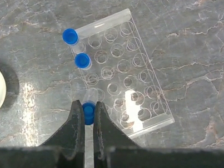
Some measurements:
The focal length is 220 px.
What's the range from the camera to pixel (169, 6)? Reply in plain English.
Relative to the camera, pixel (169, 6) sits at a depth of 272 mm.
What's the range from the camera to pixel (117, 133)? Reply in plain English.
Relative to the camera, pixel (117, 133) sits at a depth of 93 mm.
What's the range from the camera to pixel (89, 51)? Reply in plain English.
Relative to the camera, pixel (89, 51) sits at a depth of 267 mm.
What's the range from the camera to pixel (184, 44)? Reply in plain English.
Relative to the camera, pixel (184, 44) sits at a depth of 273 mm.
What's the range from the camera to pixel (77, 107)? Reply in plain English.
Relative to the camera, pixel (77, 107) sits at a depth of 130 mm.
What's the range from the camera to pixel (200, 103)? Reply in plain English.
Relative to the camera, pixel (200, 103) sits at a depth of 275 mm.
